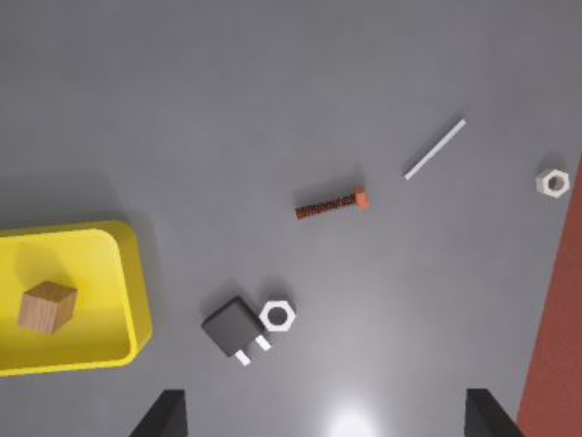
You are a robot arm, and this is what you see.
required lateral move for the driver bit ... Right
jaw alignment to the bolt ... 9 mm right, 25 mm up
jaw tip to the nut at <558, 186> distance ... 282 mm
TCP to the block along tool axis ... 179 mm
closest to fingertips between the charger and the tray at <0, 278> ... The charger
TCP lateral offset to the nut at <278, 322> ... 36 mm left
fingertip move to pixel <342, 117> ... 15 mm right, 91 mm up, 212 mm forward
